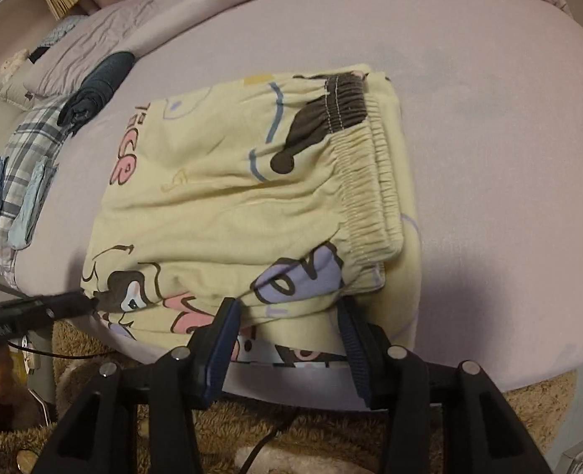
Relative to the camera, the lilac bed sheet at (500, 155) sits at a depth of 10.2 centimeters.
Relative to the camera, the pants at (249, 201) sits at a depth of 14.0 centimeters.
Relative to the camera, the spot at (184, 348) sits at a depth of 7.6 centimeters.
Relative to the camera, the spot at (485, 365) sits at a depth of 7.9 centimeters.
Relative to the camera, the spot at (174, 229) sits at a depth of 15.1 centimeters.
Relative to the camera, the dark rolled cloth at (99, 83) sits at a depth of 39.1 centimeters.
